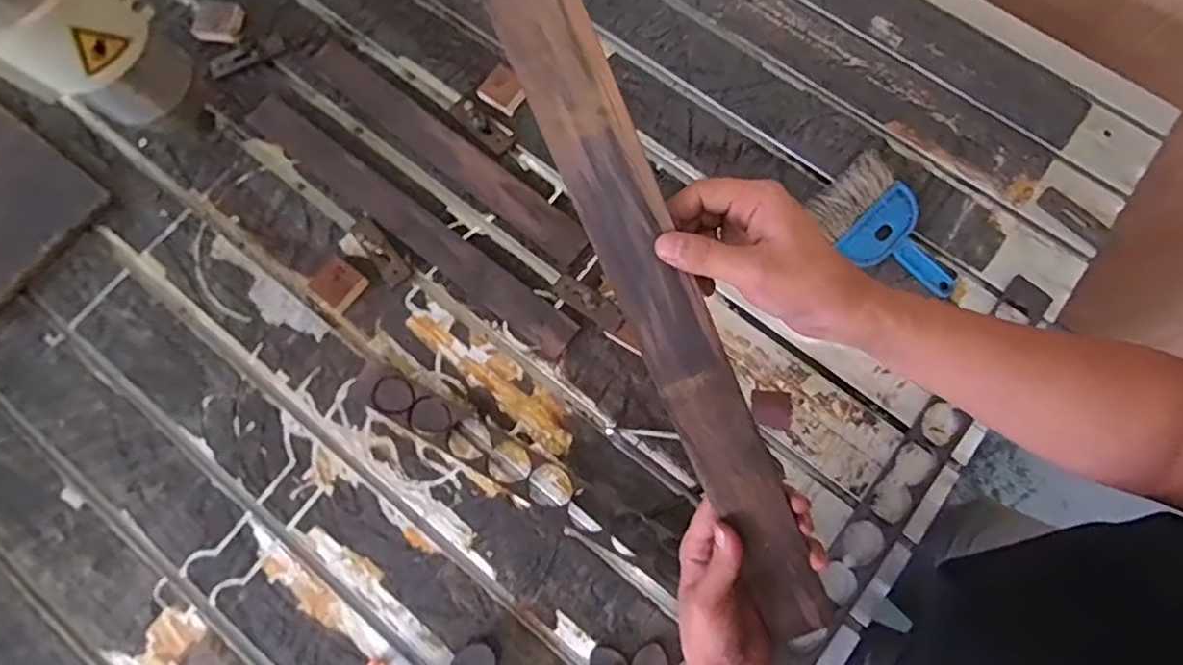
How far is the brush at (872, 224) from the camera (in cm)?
76.4
